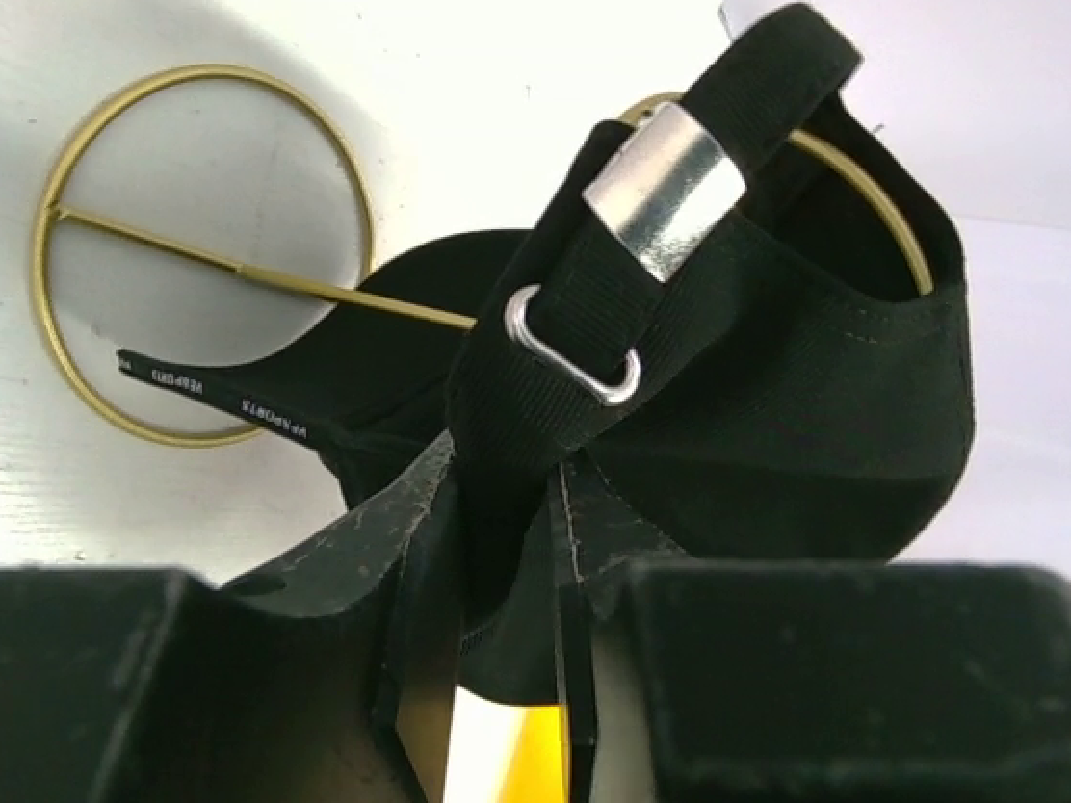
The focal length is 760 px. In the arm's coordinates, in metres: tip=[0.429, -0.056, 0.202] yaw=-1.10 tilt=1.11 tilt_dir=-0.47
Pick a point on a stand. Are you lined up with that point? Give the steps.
Stand: pixel (293, 282)
Spot straight below the gripper: (50, 321)
Error right in the picture ≈ 0.094 m
Error up in the picture ≈ -0.005 m, after correcting for the viewing angle (in raw pixels, the point is above the landing spot)
Picture right, in the arm's axes = (cos(yaw), sin(yaw)) = (cos(-1.10), sin(-1.10)) = (0.454, -0.891)
Picture up, in the arm's axes = (-sin(yaw), cos(yaw)) = (0.891, 0.454)
Move = error right × picture right + error up × picture up = 0.094 × (0.454, -0.891) + (-0.005) × (0.891, 0.454) = (0.038, -0.086) m
Goal = tip + move = (0.429, -0.056) + (0.038, -0.086) = (0.467, -0.142) m
Length of the move = √(0.038² + (-0.086)²) = 0.094 m
Lined up (within 0.02 m)? 0.094 ≥ 0.02, so no
